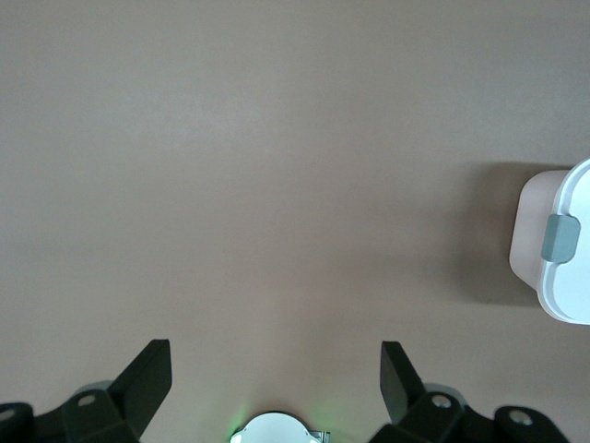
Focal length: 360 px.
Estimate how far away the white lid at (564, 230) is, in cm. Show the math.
Physical size: about 20.2 cm
Endpoints: (564, 179), (564, 320)
Size in pixels = 320 - 179 = 141 px
Distance from the camera = focal length * physical size / size in pixels = 360 * 20.2 / 141 = 51.6 cm
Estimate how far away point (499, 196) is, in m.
0.628
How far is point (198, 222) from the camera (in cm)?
66.1
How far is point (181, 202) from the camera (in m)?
0.654
